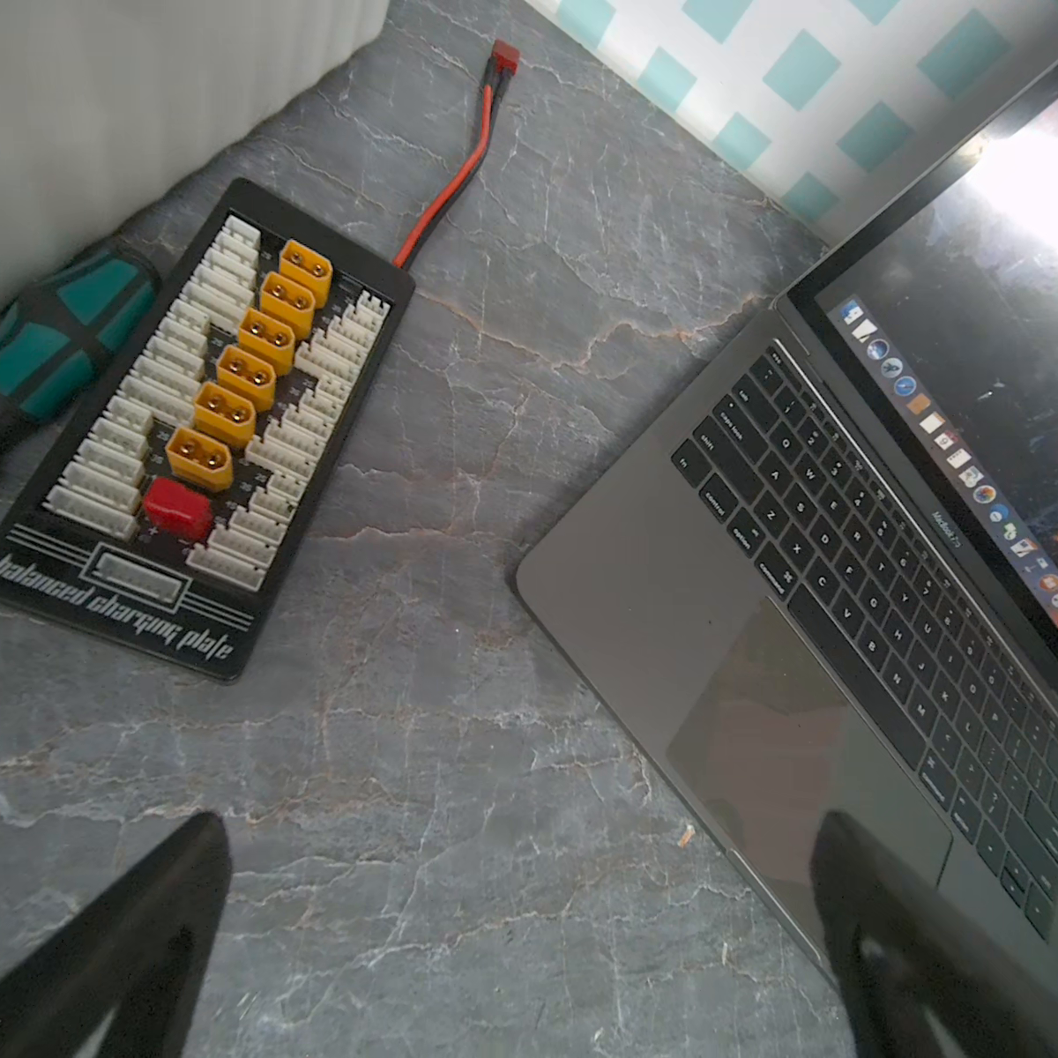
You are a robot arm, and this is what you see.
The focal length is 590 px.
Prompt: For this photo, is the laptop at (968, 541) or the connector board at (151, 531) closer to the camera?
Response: connector board

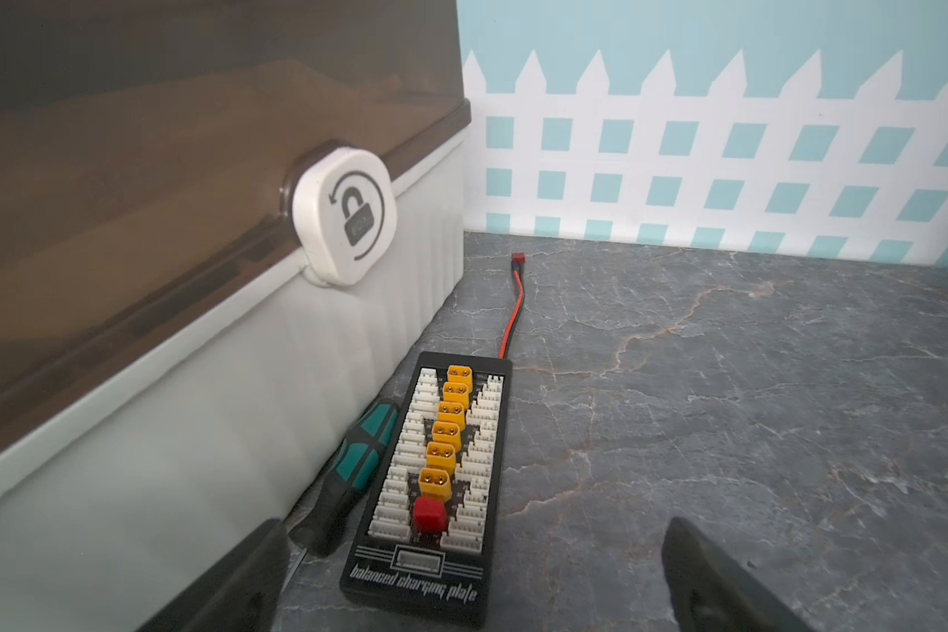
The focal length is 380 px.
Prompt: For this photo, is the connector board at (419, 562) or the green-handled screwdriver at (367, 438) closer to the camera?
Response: connector board

